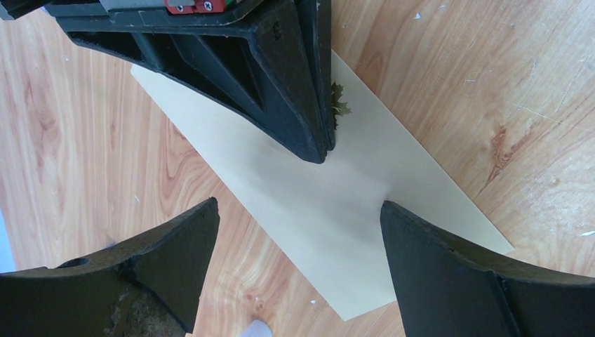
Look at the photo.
Give me the range from the camera to the point at column 115, row 126. Use millimetres. 242
Compute the depth of the point at column 531, row 209 in camera coordinates. Use millimetres. 122
Depth check: is the point at column 450, row 111 in front of the point at column 125, row 86 from the camera's point of view? yes
